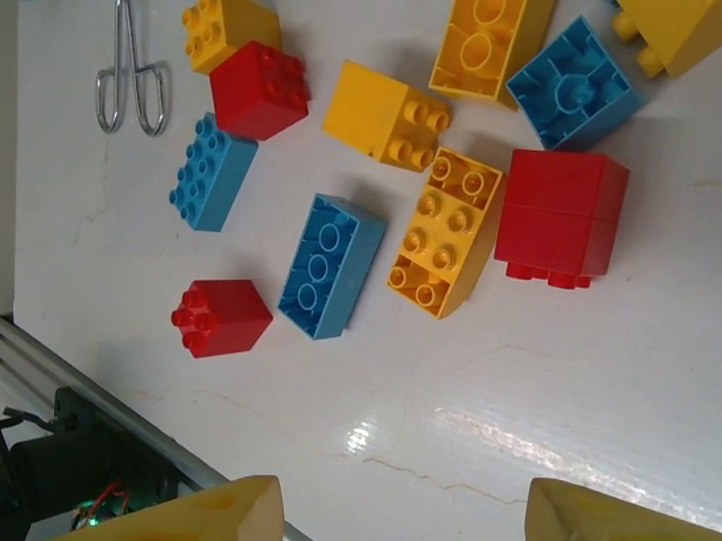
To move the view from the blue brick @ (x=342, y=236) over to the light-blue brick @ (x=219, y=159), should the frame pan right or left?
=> left
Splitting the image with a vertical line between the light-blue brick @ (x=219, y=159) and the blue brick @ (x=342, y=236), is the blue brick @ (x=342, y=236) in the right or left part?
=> right
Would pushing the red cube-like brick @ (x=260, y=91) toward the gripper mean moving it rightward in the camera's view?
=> yes
